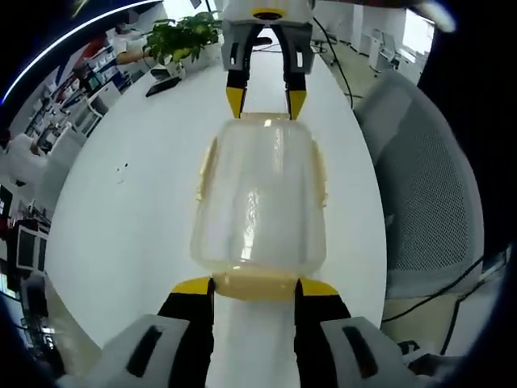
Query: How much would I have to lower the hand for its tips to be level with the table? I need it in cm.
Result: 11.4 centimetres
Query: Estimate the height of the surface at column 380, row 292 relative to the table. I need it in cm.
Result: 0.0 centimetres
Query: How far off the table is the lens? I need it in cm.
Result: 24.7 centimetres
